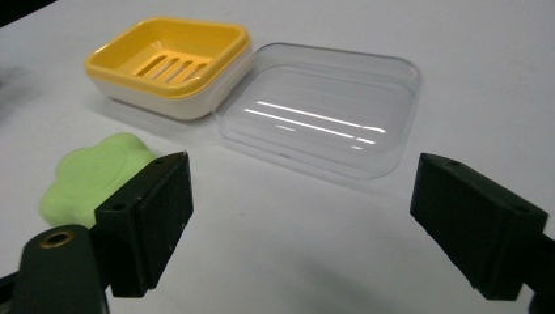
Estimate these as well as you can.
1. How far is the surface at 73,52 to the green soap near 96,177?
around 28.1 cm
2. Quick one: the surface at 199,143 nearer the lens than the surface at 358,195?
no
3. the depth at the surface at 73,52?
around 34.3 cm
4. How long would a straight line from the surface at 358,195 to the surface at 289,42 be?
around 18.1 cm
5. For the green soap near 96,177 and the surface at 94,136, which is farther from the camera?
the surface at 94,136
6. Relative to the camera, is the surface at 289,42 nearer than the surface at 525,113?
no
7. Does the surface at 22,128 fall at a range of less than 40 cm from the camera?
yes
